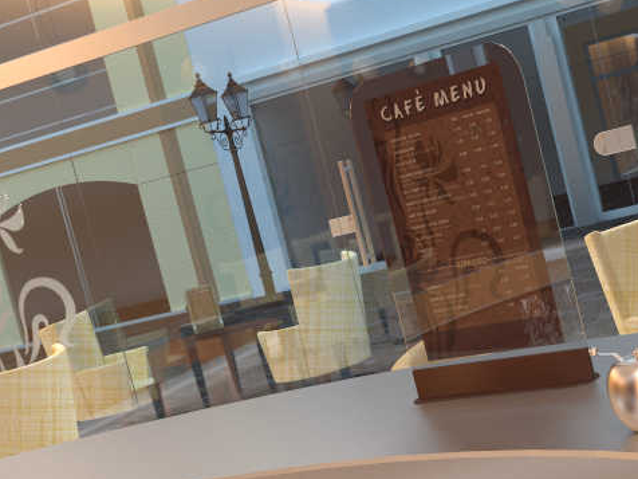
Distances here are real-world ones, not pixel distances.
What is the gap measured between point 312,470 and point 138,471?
327 mm

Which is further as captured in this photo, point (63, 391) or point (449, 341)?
point (63, 391)

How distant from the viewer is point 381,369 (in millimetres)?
6723

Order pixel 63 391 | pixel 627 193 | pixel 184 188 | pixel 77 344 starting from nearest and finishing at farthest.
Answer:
pixel 63 391, pixel 627 193, pixel 184 188, pixel 77 344

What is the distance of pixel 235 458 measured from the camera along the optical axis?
147 centimetres

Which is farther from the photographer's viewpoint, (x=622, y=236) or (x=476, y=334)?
(x=622, y=236)

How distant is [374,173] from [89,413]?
6393 mm

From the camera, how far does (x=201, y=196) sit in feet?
23.1

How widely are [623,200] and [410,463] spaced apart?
5.01 m

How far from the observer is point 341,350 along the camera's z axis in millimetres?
6813

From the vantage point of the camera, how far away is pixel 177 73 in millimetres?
7005

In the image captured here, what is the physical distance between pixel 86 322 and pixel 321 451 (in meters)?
6.32

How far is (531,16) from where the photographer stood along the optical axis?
20.0ft

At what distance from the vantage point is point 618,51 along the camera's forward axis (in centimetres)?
593

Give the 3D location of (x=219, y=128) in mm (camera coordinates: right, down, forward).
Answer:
(-569, -638, 6944)

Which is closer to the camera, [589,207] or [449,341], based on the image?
[449,341]

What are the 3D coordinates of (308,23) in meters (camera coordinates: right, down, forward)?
(-0.05, -1.19, 6.62)

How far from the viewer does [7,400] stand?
523 centimetres

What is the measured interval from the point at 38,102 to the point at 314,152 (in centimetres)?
186

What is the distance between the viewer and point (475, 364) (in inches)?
58.1

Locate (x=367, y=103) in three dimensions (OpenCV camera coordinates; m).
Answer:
(0.06, -0.17, 1.51)

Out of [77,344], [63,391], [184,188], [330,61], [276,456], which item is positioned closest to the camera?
[276,456]

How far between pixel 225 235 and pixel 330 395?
17.4 feet
